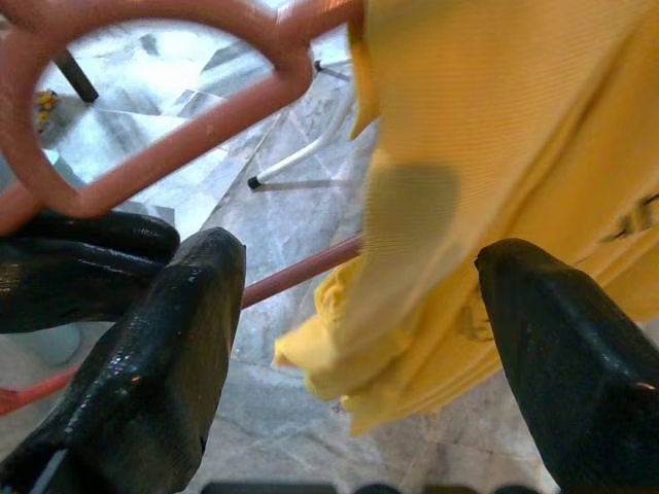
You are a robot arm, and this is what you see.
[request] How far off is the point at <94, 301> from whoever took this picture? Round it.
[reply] It's about 12 cm away.
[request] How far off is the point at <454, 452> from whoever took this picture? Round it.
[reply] It's about 68 cm away.
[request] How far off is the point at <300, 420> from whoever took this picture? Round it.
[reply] It's about 73 cm away.
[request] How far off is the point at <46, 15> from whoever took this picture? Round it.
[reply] It's about 7 cm away.
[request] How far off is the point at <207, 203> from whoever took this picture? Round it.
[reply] It's about 99 cm away.
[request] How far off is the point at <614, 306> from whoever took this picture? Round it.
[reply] It's about 7 cm away.
